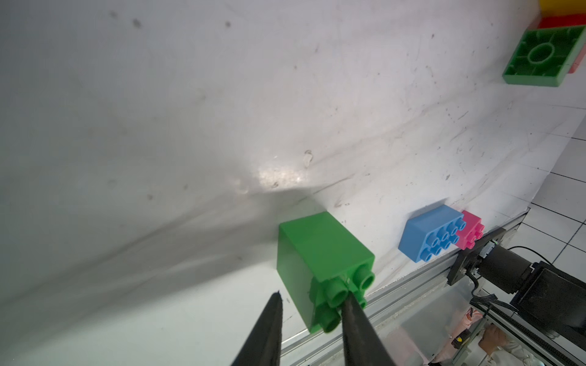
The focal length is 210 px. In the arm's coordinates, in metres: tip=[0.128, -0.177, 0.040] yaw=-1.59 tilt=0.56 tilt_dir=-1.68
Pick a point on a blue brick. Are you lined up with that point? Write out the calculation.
Blue brick: at (430, 230)
Going straight down, the gripper lands at: (291, 282)
Offset right in the image ≈ 0.132 m
Offset up in the image ≈ -0.028 m, after correcting for the viewing angle (in raw pixels, the point is above the landing spot)
Image right, in the arm's axes = (cos(yaw), sin(yaw)) = (cos(-1.59), sin(-1.59)) = (-0.019, -1.000)
Image up, in the arm's axes = (-sin(yaw), cos(yaw)) = (1.000, -0.019)
Move = offset right × image right + offset up × image up = 0.132 × (-0.019, -1.000) + (-0.028) × (1.000, -0.019) = (-0.031, -0.131) m
New position = tip + move = (0.128, -0.177) + (-0.031, -0.131) = (0.097, -0.308) m
Length of the move = √((-0.031)² + (-0.131)²) = 0.135 m
Lined up (within 0.02 m)? 0.135 ≥ 0.02, so no
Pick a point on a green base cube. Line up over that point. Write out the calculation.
Green base cube: at (540, 60)
Going straight down, the gripper lands at: (291, 282)
Offset right in the image ≈ 0.210 m
Offset up in the image ≈ 0.090 m
Image right, in the arm's axes = (cos(yaw), sin(yaw)) = (cos(-1.59), sin(-1.59)) = (-0.019, -1.000)
Image up, in the arm's axes = (-sin(yaw), cos(yaw)) = (1.000, -0.019)
Move = offset right × image right + offset up × image up = 0.210 × (-0.019, -1.000) + 0.090 × (1.000, -0.019) = (0.086, -0.212) m
New position = tip + move = (0.128, -0.177) + (0.086, -0.212) = (0.214, -0.389) m
Length of the move = √(0.086² + (-0.212)²) = 0.229 m
Lined up already (within 0.02 m)? 0.229 ≥ 0.02, so no
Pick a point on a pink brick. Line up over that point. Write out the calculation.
Pink brick: at (471, 234)
Going straight down, the gripper lands at: (291, 282)
Offset right in the image ≈ 0.234 m
Offset up in the image ≈ -0.079 m, after correcting for the viewing angle (in raw pixels, the point is above the landing spot)
Image right, in the arm's axes = (cos(yaw), sin(yaw)) = (cos(-1.59), sin(-1.59)) = (-0.019, -1.000)
Image up, in the arm's axes = (-sin(yaw), cos(yaw)) = (1.000, -0.019)
Move = offset right × image right + offset up × image up = 0.234 × (-0.019, -1.000) + (-0.079) × (1.000, -0.019) = (-0.083, -0.232) m
New position = tip + move = (0.128, -0.177) + (-0.083, -0.232) = (0.045, -0.409) m
Length of the move = √((-0.083)² + (-0.232)²) = 0.246 m
Lined up already (within 0.02 m)? 0.246 ≥ 0.02, so no
